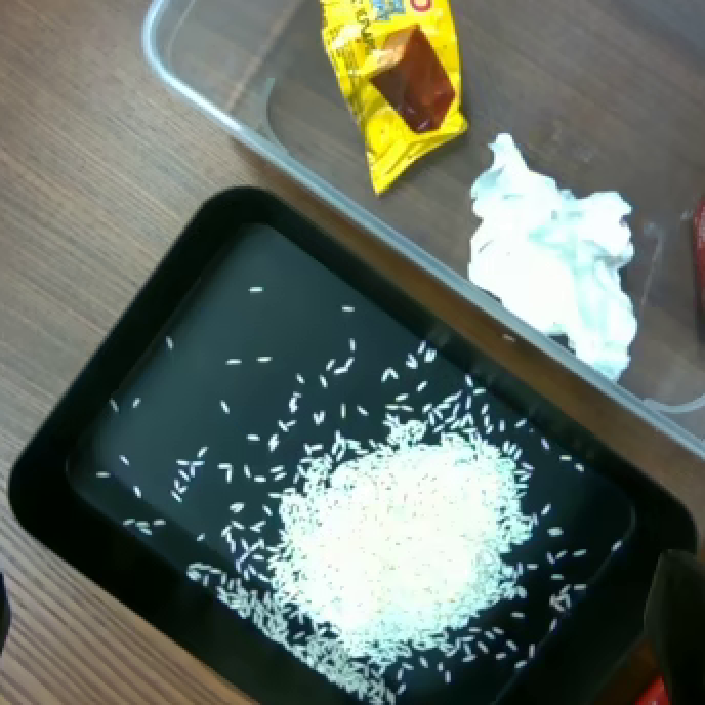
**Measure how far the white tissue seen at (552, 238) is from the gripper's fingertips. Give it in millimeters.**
Around 238 mm

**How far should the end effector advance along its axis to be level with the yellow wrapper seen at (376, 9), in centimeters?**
Around 23.4 cm

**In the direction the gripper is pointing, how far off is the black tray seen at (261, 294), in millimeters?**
Around 238 mm

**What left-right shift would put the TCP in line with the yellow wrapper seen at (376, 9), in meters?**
0.017 m to the right

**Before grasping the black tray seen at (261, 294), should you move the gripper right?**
No

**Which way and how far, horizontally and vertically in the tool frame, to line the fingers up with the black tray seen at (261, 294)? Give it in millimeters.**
36 mm to the left, 48 mm down

